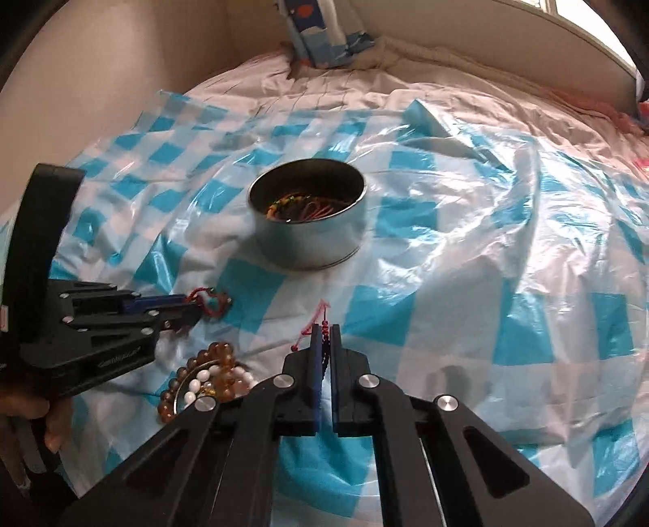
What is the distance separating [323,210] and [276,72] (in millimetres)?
667

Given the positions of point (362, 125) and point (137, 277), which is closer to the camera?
point (137, 277)

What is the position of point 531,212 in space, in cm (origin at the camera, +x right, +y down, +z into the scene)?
(18.7, -5.4, 16.4)

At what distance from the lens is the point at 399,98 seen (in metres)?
0.412

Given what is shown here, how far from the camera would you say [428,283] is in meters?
0.148

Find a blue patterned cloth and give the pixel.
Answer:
(320, 33)

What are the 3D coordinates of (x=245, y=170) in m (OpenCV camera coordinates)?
(-0.112, -0.142, 0.317)

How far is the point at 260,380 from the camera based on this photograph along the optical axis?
0.144 metres

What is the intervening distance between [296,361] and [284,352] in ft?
0.221

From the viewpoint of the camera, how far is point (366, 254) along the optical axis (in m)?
0.200

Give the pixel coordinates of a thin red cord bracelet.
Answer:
(322,324)

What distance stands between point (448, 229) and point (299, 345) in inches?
6.20

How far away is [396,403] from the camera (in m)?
0.065

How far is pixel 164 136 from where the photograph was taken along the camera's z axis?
380mm

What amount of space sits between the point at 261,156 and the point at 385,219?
23.5 cm

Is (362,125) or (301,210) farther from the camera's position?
(362,125)

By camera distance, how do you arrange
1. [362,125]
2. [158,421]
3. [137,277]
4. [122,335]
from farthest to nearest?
[362,125], [137,277], [158,421], [122,335]

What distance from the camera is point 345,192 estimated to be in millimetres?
220

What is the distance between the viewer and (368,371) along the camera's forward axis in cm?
8.5
